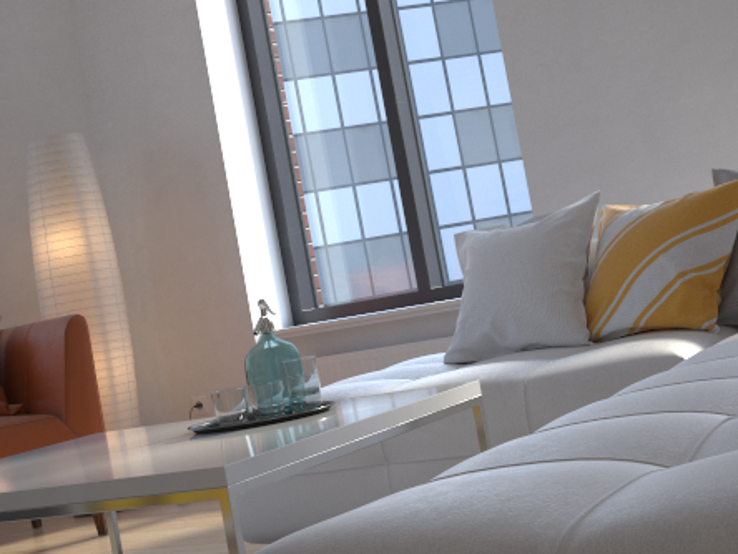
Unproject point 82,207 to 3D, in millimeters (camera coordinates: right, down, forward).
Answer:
(-1170, -284, 5945)

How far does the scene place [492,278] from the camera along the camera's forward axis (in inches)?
175

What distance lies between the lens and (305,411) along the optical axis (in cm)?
313

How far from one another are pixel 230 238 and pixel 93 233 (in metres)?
0.59

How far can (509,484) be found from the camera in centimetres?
169

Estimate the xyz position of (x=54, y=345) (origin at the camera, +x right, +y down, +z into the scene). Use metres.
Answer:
(-1.14, 0.25, 5.27)

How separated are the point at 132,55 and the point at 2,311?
4.10ft

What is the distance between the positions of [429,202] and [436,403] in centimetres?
322

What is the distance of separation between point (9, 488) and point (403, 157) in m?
3.75

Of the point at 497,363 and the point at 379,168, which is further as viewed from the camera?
the point at 379,168

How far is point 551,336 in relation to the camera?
430cm

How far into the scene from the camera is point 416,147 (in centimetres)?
630

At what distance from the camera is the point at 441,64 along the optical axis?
246 inches

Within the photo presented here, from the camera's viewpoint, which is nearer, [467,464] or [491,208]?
[467,464]

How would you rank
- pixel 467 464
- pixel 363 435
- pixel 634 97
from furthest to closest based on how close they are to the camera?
pixel 634 97, pixel 363 435, pixel 467 464

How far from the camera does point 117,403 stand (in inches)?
234

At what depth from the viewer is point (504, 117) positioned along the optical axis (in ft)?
20.1

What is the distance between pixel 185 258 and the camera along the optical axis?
20.7 ft

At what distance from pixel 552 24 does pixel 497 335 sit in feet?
5.29

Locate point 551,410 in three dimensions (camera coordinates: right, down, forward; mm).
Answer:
(444, 325, 3682)

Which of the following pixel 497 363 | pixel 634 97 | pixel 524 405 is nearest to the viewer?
pixel 524 405

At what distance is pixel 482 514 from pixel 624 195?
4.01 metres

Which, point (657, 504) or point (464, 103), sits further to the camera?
point (464, 103)
